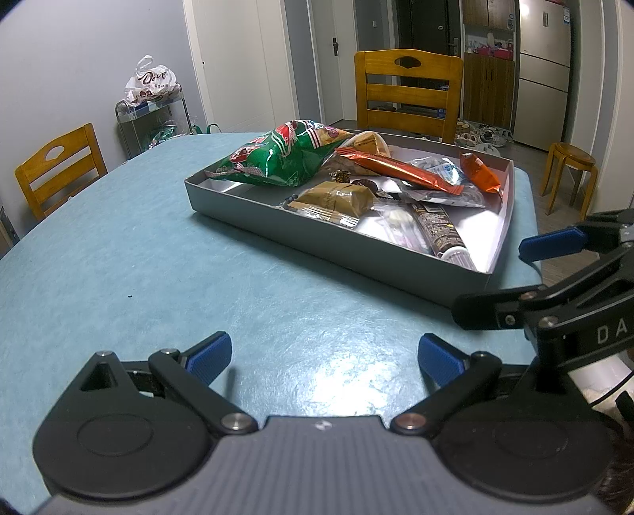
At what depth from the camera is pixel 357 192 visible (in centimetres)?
23.2

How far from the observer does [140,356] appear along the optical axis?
173mm

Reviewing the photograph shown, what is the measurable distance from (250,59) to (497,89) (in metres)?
2.62

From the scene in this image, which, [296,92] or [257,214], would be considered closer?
[257,214]

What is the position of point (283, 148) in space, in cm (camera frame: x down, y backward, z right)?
(-10.8, -27.3, -3.7)

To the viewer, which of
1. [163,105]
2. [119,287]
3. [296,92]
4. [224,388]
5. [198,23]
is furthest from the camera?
[296,92]

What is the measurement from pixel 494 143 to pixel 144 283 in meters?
3.10

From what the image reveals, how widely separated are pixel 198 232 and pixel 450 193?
0.25m

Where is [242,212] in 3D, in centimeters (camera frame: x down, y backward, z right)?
(-4.1, -25.4, -7.1)

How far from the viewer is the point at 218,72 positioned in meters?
1.66

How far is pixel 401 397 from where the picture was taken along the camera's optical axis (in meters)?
0.14

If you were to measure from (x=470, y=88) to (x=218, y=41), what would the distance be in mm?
2725

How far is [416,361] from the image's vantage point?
156mm

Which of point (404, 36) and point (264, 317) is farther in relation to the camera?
point (404, 36)

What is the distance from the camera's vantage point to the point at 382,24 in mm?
2842

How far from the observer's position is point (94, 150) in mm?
955

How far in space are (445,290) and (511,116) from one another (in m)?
3.50

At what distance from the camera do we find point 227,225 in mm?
286

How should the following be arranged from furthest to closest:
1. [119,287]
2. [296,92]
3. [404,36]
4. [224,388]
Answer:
[404,36] > [296,92] > [119,287] > [224,388]

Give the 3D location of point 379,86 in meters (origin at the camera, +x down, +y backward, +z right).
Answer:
(-0.690, -1.009, 0.231)

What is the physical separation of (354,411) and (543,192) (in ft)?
7.73

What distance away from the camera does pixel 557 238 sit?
0.16 metres

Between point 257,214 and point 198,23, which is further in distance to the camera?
point 198,23
